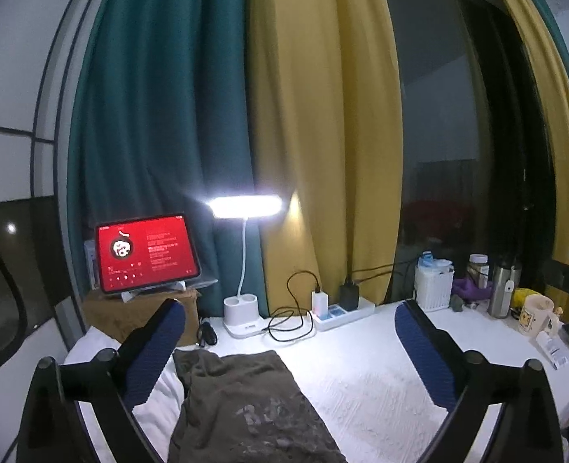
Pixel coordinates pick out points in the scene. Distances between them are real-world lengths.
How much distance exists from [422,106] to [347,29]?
407 mm

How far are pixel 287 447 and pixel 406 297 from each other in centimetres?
59.9

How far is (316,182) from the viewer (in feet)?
1.95

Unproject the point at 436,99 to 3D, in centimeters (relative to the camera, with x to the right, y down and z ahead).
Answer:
(56.4, -49.4, 72.4)

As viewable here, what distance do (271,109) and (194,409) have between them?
1.962ft

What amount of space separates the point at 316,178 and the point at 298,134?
0.376ft

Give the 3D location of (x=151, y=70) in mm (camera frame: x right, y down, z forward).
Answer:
(-363, -433, 513)

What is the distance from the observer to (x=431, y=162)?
2.500 ft

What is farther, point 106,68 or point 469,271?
point 469,271

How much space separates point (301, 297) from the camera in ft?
2.17

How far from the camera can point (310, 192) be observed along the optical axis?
59.1 cm

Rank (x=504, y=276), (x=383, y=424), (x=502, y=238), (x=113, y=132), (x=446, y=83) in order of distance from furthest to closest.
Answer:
(x=502, y=238)
(x=446, y=83)
(x=113, y=132)
(x=504, y=276)
(x=383, y=424)

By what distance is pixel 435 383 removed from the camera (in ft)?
0.21

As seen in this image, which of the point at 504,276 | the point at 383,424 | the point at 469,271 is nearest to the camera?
the point at 383,424

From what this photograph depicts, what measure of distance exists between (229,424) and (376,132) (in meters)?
0.66

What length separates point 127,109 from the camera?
0.54 meters

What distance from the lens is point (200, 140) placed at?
54.8cm

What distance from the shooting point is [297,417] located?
0.996 feet

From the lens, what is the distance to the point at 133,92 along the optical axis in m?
0.54

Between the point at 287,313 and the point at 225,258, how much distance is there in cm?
23.0

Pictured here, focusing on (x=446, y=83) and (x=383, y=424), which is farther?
(x=446, y=83)

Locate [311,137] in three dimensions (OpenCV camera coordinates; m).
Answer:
(0.063, -0.217, 0.559)

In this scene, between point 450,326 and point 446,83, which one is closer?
point 450,326
